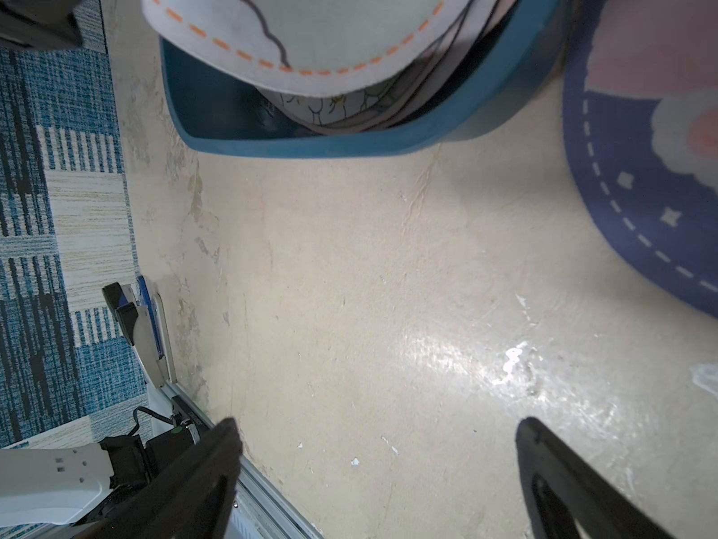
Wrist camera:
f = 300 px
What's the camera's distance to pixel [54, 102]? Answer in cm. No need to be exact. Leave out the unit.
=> 59
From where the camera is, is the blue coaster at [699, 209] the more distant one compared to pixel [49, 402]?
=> no
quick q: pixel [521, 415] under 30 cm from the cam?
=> yes
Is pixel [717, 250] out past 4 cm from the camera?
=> yes
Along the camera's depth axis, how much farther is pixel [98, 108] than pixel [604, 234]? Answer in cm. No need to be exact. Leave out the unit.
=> 51
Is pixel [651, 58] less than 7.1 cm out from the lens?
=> no
